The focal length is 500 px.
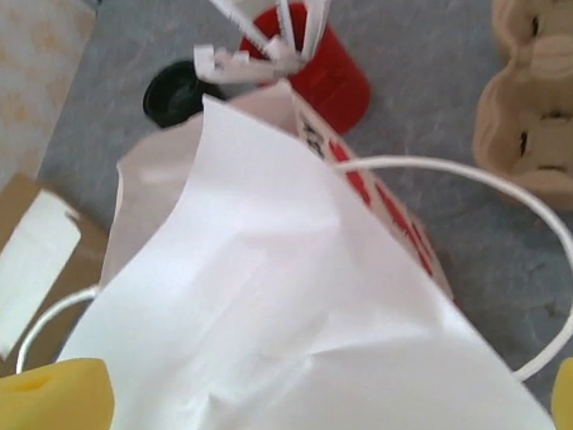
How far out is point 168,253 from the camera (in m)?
0.210

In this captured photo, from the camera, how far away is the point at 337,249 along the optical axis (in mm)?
172

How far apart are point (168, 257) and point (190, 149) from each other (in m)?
0.085

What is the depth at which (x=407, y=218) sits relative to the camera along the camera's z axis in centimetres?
37.7

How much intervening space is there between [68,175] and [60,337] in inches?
9.67

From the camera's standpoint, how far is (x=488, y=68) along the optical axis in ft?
1.533

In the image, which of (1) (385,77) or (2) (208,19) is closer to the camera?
(1) (385,77)

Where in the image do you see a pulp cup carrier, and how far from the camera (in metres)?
(566, 72), 0.339 metres

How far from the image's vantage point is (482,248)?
1.375ft

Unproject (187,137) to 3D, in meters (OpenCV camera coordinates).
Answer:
(-0.053, -0.042, 0.271)

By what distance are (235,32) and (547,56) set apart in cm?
44.2

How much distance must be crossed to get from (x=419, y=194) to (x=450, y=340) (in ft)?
1.078

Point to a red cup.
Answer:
(332, 85)

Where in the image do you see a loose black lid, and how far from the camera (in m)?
(170, 95), 0.639 m

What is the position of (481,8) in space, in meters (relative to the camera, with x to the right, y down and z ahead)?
(0.204, -0.217, 0.492)

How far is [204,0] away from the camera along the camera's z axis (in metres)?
0.735

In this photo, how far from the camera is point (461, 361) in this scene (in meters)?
0.148

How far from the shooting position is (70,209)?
0.708 m

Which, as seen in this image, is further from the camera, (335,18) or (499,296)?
(335,18)

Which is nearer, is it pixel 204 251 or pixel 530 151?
pixel 204 251
